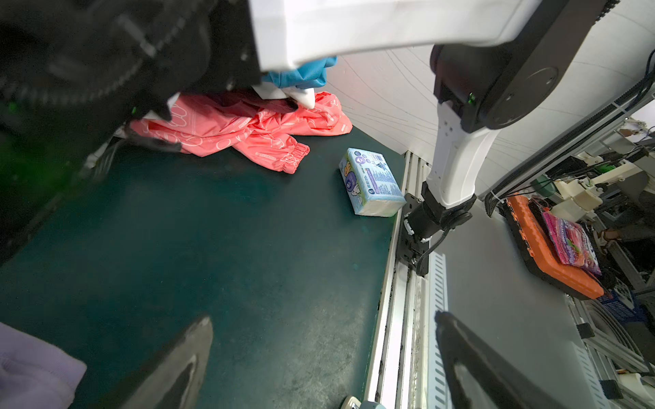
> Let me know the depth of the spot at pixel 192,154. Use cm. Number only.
39.8
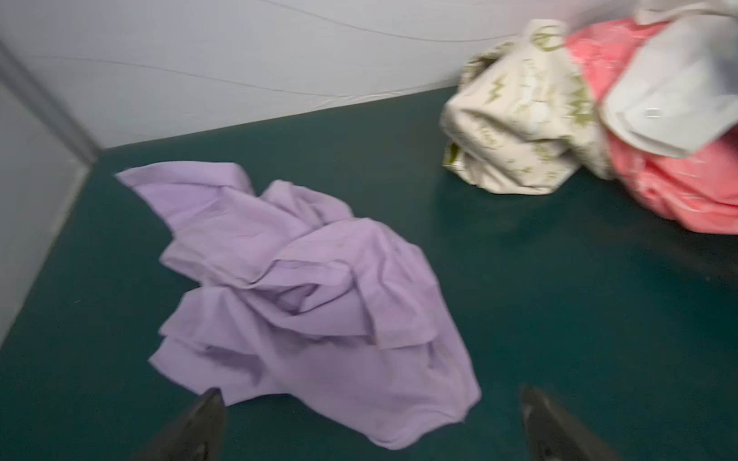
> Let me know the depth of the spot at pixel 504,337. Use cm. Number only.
27.2
